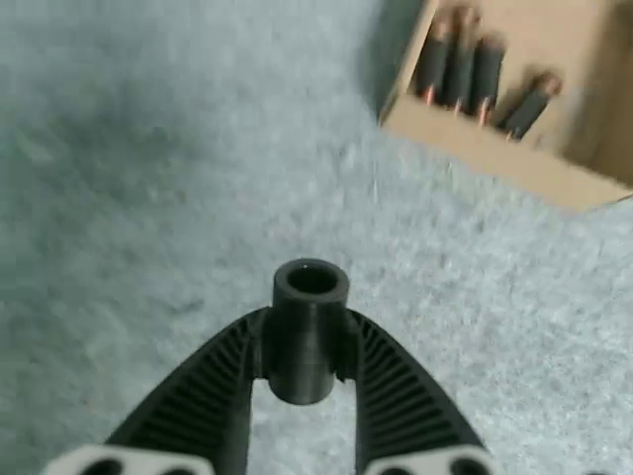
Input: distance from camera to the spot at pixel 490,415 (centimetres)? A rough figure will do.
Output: 27
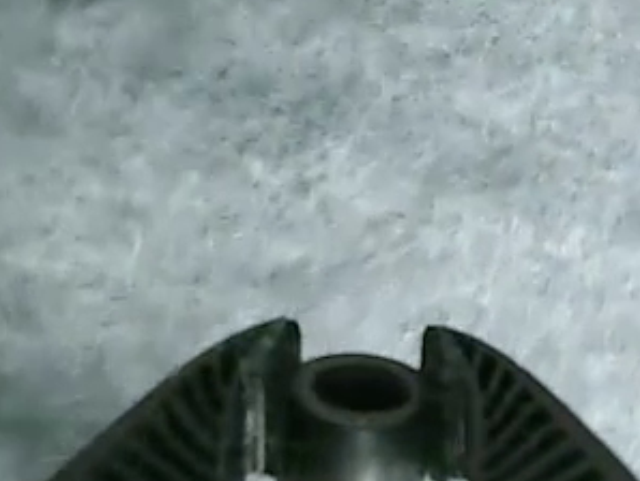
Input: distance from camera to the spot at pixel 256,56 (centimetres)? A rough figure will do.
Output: 23
